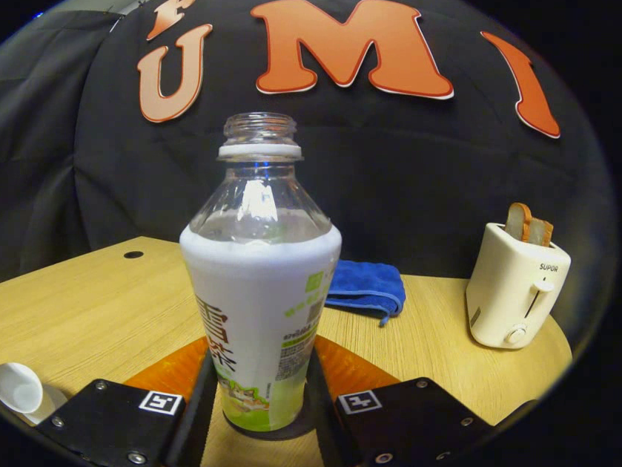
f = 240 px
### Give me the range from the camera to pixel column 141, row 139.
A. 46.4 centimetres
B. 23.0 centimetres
A

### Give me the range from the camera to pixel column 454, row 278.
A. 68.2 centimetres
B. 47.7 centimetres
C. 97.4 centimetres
B

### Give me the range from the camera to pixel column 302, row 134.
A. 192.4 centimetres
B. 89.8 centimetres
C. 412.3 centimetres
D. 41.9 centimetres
D

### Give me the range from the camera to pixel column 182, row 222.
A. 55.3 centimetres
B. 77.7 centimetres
A

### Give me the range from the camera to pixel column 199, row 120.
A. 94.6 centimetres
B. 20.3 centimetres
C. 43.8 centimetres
C

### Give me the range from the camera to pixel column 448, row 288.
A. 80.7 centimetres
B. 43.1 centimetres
B

